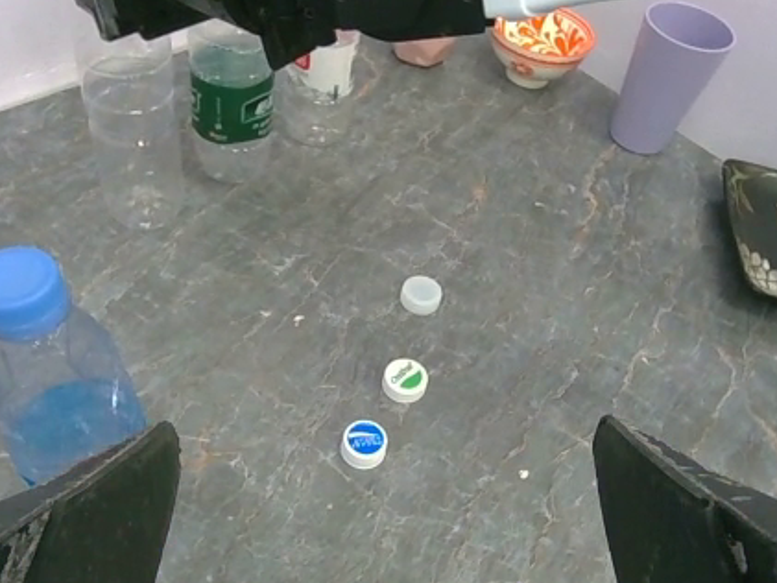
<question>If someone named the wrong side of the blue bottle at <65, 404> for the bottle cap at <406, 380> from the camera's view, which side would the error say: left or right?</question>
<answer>Left.</answer>
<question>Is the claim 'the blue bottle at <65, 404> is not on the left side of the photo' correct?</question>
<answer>No.</answer>
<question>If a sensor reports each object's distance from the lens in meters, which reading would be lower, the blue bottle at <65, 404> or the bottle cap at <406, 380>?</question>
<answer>The blue bottle.</answer>
